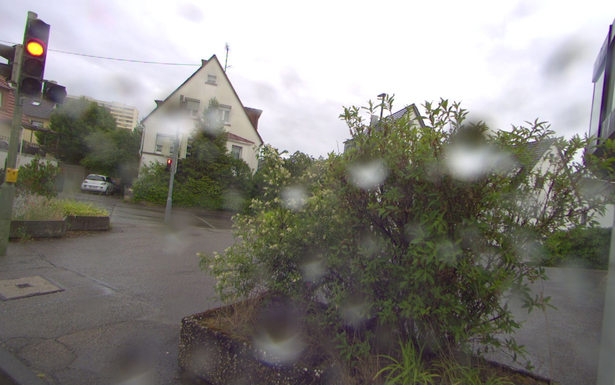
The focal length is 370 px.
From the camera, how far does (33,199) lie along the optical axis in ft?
24.3

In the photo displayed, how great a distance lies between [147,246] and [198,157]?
1789cm

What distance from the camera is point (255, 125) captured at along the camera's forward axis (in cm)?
2949

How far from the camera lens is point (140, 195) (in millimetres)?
23853

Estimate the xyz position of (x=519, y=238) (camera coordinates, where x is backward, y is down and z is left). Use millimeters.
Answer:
(-2262, 282, -1354)

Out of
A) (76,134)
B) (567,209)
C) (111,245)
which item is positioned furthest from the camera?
(76,134)

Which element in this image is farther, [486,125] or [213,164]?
[213,164]

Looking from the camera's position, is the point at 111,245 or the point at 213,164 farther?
the point at 213,164

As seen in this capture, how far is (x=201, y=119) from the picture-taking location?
27.7m

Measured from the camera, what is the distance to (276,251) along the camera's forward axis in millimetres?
9005

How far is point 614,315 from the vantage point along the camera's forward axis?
218 inches

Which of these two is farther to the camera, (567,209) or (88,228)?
(88,228)

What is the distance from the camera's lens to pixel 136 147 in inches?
1205

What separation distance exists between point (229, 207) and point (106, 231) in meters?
16.2

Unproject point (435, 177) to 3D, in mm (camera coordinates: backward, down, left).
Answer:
(-2195, -84, -774)

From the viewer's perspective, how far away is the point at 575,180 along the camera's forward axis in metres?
1.97

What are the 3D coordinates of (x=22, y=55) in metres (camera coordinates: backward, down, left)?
(-5.54, -1.87, 4.06)

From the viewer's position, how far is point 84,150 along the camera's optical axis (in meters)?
37.9

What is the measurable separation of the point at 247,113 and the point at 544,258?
27.8 m

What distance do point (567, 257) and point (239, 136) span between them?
27.5m

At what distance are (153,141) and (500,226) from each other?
2804cm

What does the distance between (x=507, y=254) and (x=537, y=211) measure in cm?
50

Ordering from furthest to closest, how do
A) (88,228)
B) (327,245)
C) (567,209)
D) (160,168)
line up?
(160,168) > (88,228) > (327,245) > (567,209)
